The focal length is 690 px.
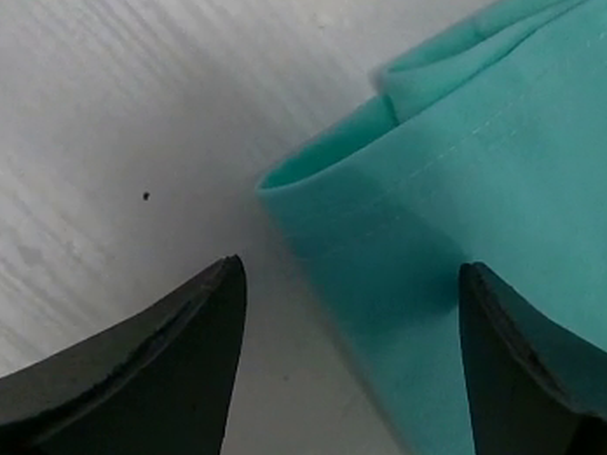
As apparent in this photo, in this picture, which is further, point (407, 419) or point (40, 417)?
point (407, 419)

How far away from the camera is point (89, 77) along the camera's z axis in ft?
0.475

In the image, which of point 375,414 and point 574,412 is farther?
point 375,414

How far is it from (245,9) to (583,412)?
11.0 centimetres

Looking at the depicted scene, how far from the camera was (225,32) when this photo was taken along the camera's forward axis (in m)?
0.147

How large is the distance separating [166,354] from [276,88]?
0.239 ft

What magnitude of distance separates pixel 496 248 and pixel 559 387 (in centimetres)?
8.1

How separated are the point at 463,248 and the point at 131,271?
7.3cm

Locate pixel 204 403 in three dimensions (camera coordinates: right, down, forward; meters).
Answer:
(-0.016, 0.029, 0.117)

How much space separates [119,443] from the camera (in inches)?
3.16

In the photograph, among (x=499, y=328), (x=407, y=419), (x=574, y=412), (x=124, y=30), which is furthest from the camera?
(x=407, y=419)

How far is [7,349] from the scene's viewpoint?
0.500ft

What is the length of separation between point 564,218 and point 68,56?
4.55 inches

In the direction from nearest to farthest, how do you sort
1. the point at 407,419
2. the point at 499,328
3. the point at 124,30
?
the point at 499,328
the point at 124,30
the point at 407,419

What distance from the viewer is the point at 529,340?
0.094m

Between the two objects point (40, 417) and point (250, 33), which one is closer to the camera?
point (40, 417)

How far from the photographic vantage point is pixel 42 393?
0.266 ft

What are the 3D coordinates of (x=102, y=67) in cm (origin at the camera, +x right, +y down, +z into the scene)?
(-4.1, -3.3, 14.5)

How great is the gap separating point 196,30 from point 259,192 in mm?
37

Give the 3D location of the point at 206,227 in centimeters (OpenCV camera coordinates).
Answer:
(-2.1, 0.0, 15.4)

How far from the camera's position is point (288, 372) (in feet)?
0.532

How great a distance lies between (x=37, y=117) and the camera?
145mm

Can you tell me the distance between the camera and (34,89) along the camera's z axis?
144 mm
